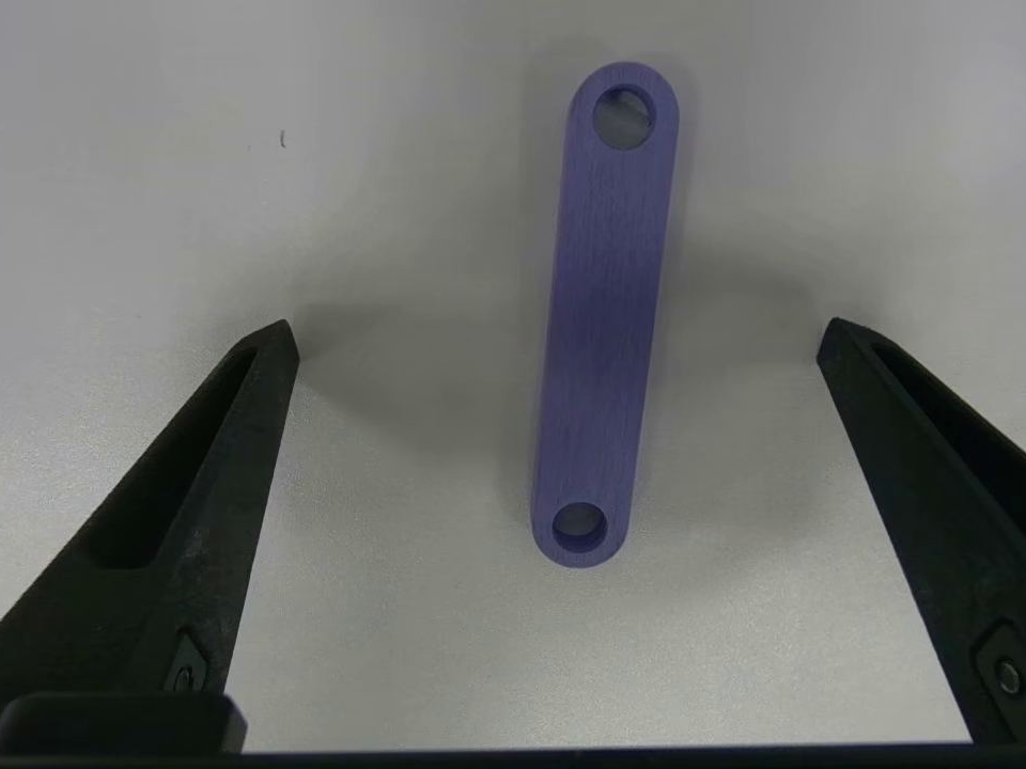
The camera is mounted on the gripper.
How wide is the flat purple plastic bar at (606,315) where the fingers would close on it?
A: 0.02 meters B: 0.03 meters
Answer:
A
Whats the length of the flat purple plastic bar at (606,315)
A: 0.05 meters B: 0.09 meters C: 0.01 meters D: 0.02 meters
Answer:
B
